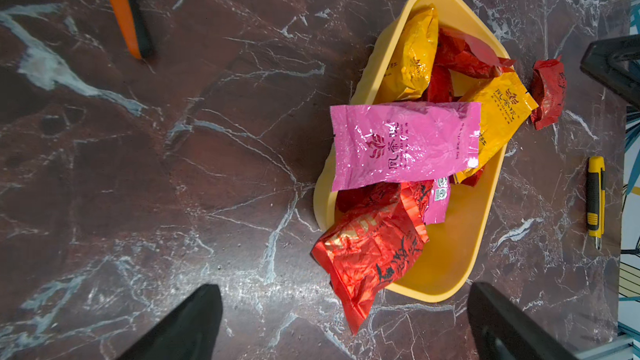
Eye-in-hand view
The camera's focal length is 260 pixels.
Q1. Does the pink sachet at <403, 145> stretch wider than 3.4 centimeters?
A1. yes

Q2. Which sits further from the lens, the utility knife or the big red sachet at <372, 253>?
A2. the utility knife

